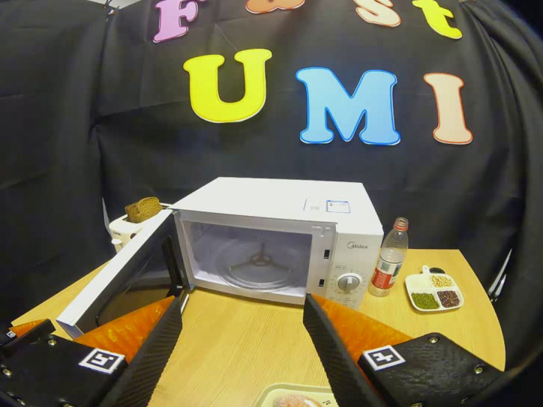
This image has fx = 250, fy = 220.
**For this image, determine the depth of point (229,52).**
701 millimeters

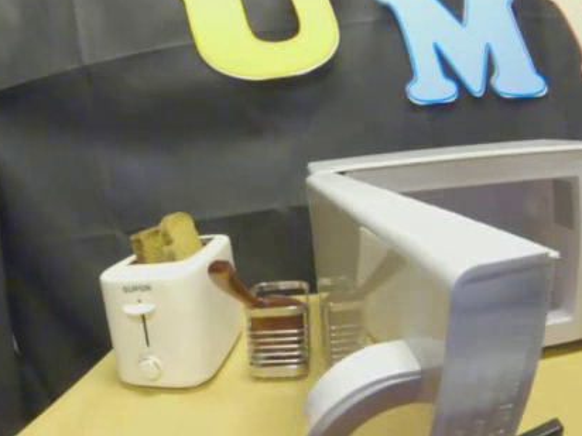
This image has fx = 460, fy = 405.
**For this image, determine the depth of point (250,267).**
907 millimeters

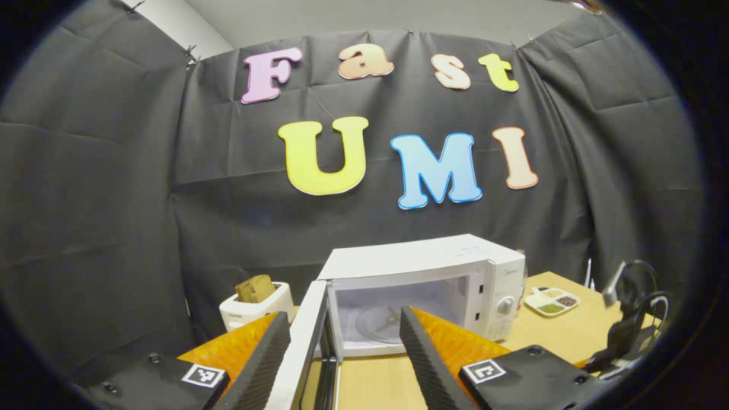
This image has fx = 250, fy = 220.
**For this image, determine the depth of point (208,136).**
850 millimeters

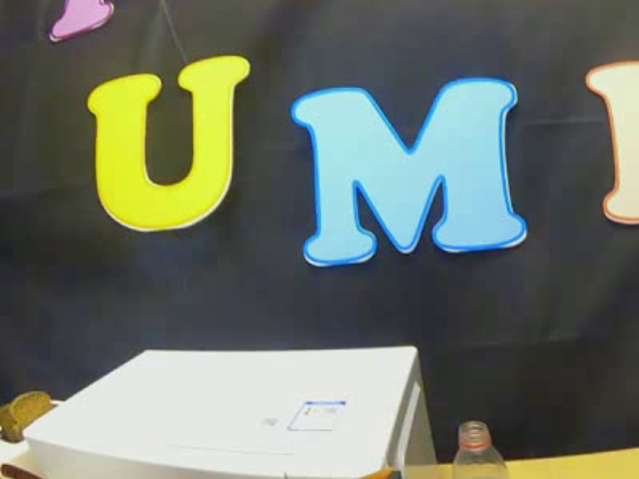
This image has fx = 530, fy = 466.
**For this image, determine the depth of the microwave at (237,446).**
408 millimeters

